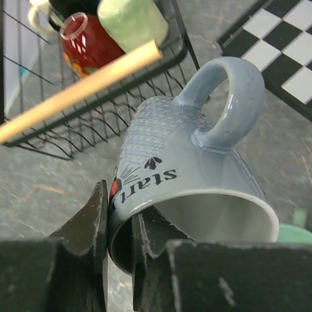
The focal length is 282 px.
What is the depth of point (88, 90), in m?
0.297
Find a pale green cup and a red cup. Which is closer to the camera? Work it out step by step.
Pale green cup: at (132, 19), depth ~ 41.9 cm
Red cup: at (84, 40), depth ~ 46.7 cm
Compare the depths: 41.9 < 46.7
Answer: pale green cup
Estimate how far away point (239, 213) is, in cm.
13.6
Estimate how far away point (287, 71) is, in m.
0.353
